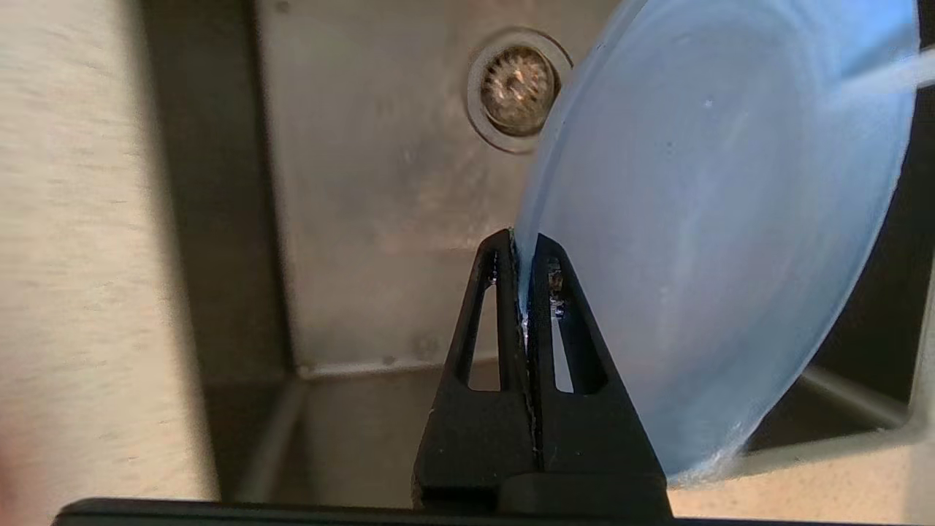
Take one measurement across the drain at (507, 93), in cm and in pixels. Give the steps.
Physical span ≈ 11.3 cm
Endpoints: (486, 140), (537, 32)
Span in pixels = sqrt((537 - 486)^2 + (140 - 32)^2) = 119 px
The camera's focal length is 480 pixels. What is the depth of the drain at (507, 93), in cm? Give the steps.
Distance = focal length * physical span / span in pixels = 480 * 11.3 / 119 = 45.6 cm
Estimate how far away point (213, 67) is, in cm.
29.6
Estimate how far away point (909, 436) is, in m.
0.373
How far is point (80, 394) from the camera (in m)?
0.236
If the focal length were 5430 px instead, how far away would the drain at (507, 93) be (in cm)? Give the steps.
Distance = focal length * physical span / span in pixels = 5430 * 11.3 / 119 = 515.6 cm
